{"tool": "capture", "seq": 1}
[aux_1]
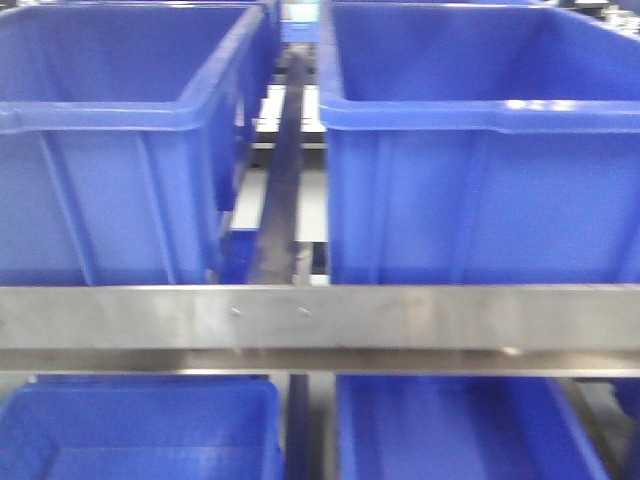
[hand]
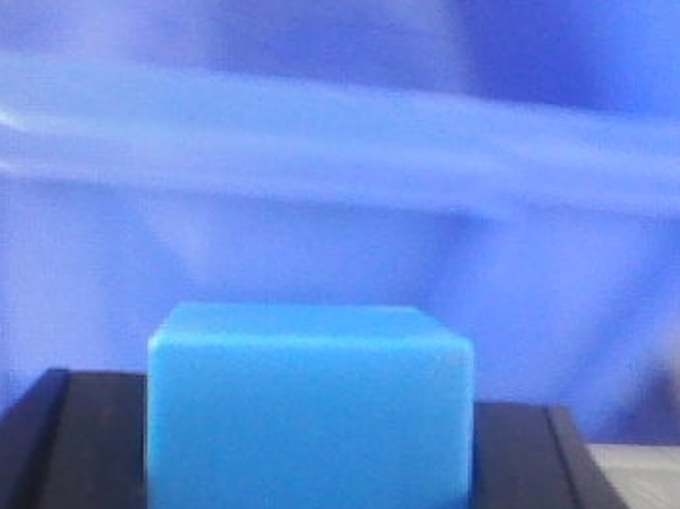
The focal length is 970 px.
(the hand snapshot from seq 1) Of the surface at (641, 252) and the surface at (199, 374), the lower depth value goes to the surface at (199, 374).
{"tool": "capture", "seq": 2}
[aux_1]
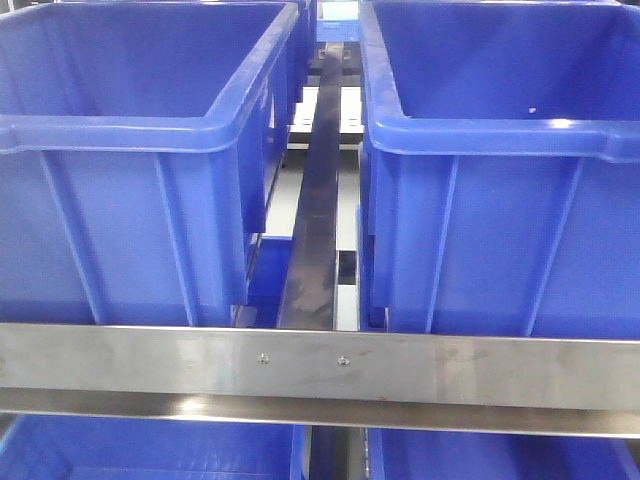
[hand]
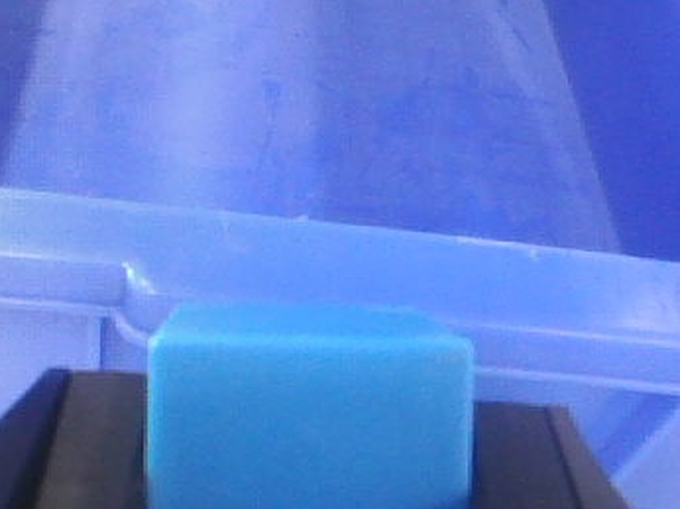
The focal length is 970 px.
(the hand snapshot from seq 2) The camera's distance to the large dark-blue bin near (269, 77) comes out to 19.1 inches.
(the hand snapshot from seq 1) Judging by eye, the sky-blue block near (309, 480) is 4.0 inches from the camera.
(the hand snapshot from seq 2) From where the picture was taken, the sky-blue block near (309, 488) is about 3.9 inches away.
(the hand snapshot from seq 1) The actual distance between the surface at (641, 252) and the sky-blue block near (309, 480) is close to 8.6 inches.
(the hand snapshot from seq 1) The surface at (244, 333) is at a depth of 3.9 inches.
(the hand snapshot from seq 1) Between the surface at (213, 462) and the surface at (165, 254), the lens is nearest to the surface at (213, 462).
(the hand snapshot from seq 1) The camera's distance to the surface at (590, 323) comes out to 12.8 inches.
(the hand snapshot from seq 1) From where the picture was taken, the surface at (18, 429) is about 3.9 inches away.
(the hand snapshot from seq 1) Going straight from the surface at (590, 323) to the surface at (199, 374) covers 9.7 inches.
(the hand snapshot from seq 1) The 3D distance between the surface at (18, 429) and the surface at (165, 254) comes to 6.6 inches.
